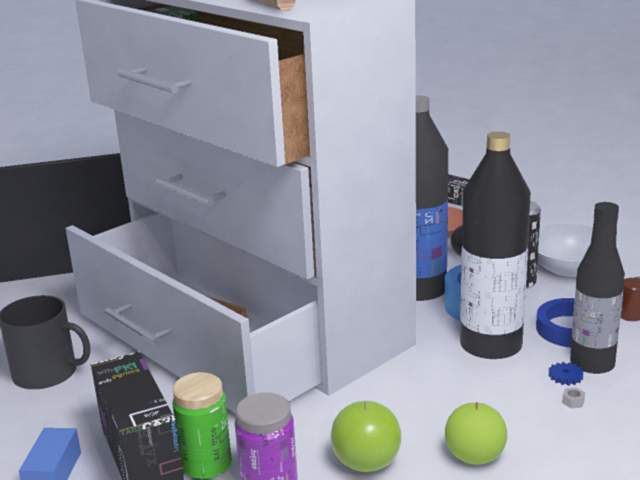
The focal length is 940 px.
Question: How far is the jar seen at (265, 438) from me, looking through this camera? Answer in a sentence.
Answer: It's roughly 1.02 m from the lens.

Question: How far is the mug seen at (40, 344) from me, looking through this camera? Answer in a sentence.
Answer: It's roughly 1.26 m from the lens.

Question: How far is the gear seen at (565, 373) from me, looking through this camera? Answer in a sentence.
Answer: It's roughly 1.25 m from the lens.

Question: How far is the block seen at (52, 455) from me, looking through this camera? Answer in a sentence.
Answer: It's roughly 1.10 m from the lens.

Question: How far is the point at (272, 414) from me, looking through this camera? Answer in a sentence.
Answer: It's roughly 1.03 m from the lens.

